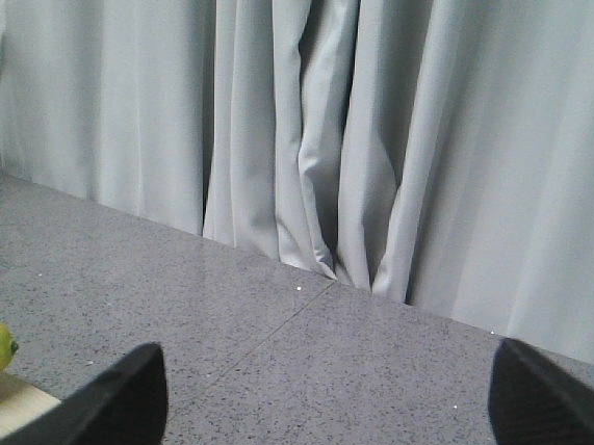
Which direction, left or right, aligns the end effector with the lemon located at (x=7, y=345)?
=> left
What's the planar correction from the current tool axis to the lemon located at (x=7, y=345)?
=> 20.8 centimetres to the left and 10.9 centimetres down
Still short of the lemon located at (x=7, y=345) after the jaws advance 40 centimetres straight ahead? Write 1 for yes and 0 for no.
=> 0
